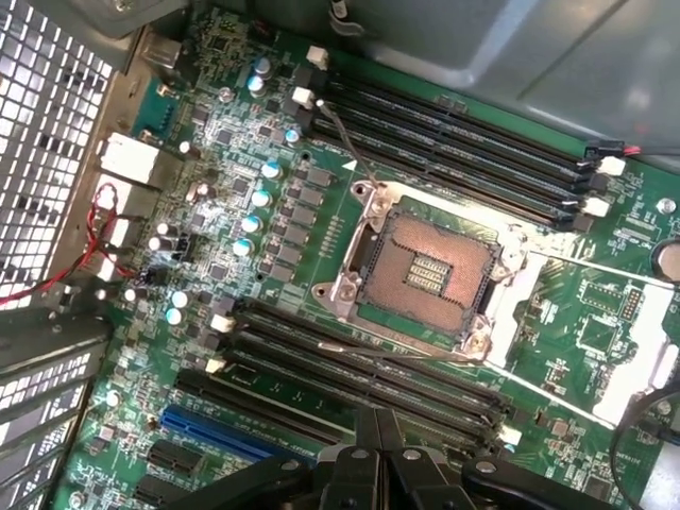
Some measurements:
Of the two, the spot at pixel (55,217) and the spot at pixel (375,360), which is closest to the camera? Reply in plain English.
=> Looks like the spot at pixel (55,217).
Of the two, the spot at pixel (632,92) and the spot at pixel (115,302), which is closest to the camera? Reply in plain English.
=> Looks like the spot at pixel (632,92).
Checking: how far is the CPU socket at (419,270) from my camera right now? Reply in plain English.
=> 21.4 centimeters, roughly.
